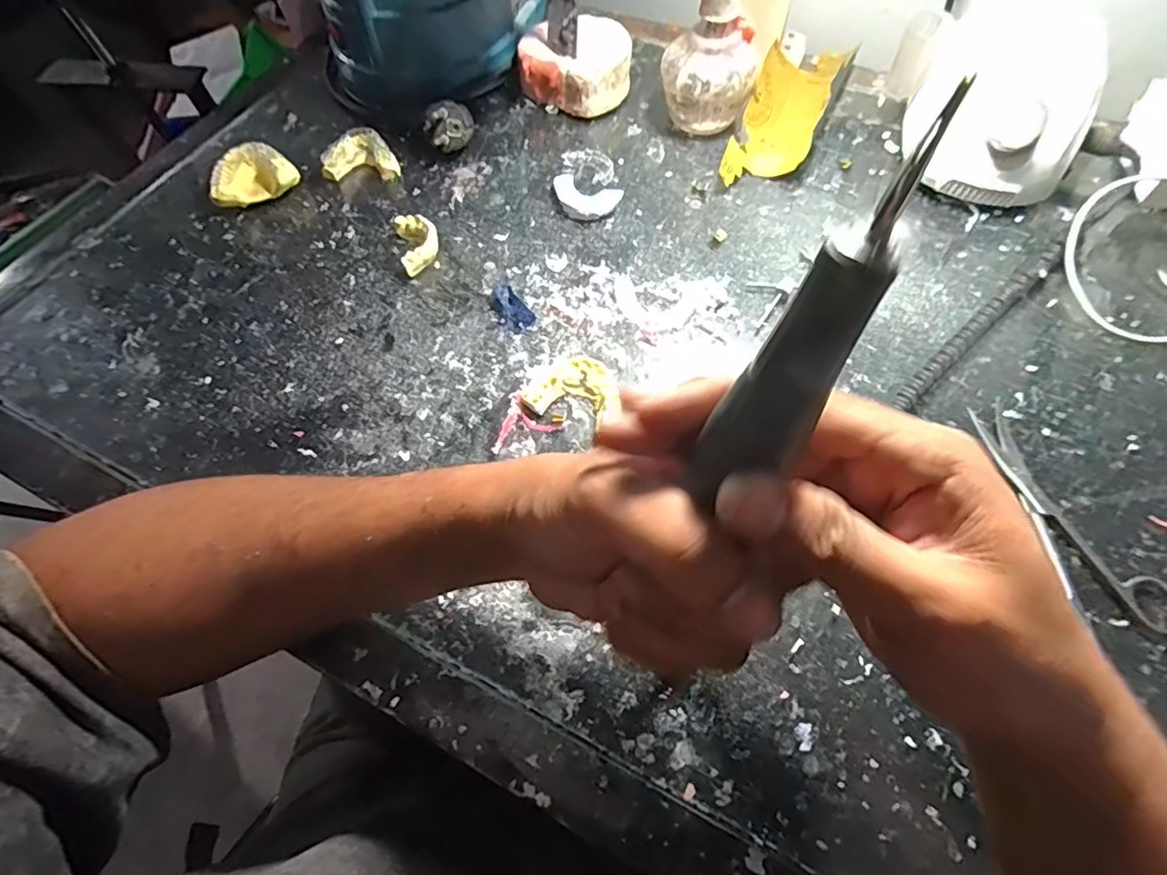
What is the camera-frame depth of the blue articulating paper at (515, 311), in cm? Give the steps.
Edge pixels: (494, 287), (529, 327)
Real size parallel to the image plane ≈ 3.7 cm
Size in pixels = √((529 - 494)² + (327 - 287)²) = 53 px
Focal length ≈ 560 px
Distance = focal length × real size / size in pixels = 560 × 3.7 / 53 = 39.1 cm
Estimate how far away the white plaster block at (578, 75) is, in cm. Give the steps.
Edge pixels: (519, 64), (631, 64)
Real size parallel to the image plane ≈ 9.6 cm
Size in pixels = 631 - 519 = 112 px
Distance = focal length × real size / size in pixels = 560 × 9.6 / 112 = 48.0 cm
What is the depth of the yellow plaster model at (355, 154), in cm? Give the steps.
Edge pixels: (321, 163), (399, 163)
Real size parallel to the image plane ≈ 6.5 cm
Size in pixels = 399 - 321 = 78 px
Distance = focal length × real size / size in pixels = 560 × 6.5 / 78 = 46.7 cm
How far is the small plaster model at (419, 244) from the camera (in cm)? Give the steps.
Edge pixels: (400, 215), (413, 278)
Real size parallel to the image plane ≈ 4.8 cm
Size in pixels = √((413 - 400)² + (278 - 215)²) = 64 px
Distance = focal length × real size / size in pixels = 560 × 4.8 / 64 = 42.0 cm
